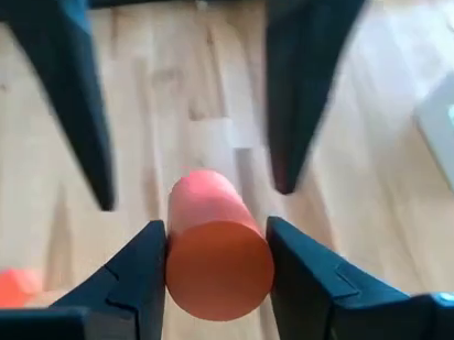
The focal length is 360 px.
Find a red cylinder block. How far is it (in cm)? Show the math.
Position in the image: (216, 254)
Edge pixels: (169, 243), (268, 248)
Span in pixels = sqrt((268 - 169)^2 + (248 - 243)^2) = 99 px
True span: about 2.5 cm
Distance = focal length * true span / span in pixels = 360 * 2.5 / 99 = 9.1 cm
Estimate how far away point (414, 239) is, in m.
0.36
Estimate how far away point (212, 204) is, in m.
0.10
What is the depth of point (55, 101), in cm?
8.8
